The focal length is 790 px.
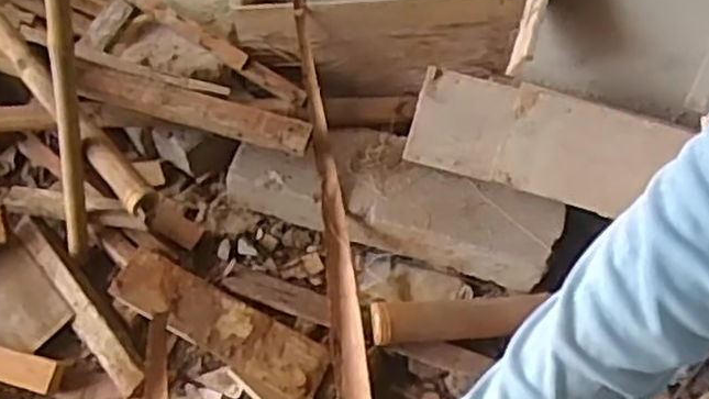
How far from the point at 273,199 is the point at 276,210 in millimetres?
25

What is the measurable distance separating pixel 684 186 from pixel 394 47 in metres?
1.10

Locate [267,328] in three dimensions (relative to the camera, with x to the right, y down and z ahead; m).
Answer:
(-0.149, 0.220, 1.348)

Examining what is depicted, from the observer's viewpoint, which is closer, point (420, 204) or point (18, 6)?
point (420, 204)

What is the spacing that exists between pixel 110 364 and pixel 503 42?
2.942ft

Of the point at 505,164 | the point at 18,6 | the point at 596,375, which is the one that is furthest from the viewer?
the point at 18,6

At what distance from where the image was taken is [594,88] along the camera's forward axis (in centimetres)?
144.6

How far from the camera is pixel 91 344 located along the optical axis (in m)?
1.33

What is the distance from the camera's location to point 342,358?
1327 mm

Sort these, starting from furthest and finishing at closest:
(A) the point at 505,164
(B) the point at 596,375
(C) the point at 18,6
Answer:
(C) the point at 18,6 > (A) the point at 505,164 > (B) the point at 596,375

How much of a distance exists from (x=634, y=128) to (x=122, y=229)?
882mm

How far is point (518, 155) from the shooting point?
4.320 ft

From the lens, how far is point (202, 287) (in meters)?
1.38

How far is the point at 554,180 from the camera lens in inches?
52.08

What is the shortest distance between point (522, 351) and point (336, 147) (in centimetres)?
102.3

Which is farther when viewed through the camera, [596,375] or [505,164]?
[505,164]

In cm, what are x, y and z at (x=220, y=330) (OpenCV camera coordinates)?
(-23.1, 22.5, 134.6)

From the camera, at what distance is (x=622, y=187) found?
51.15 inches

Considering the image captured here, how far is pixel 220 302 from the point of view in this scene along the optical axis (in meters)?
1.38

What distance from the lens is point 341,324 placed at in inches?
52.54

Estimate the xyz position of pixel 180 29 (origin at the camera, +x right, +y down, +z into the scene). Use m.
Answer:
(-0.330, -0.324, 1.476)

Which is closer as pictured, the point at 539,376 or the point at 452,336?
the point at 539,376

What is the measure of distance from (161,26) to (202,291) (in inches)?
21.21
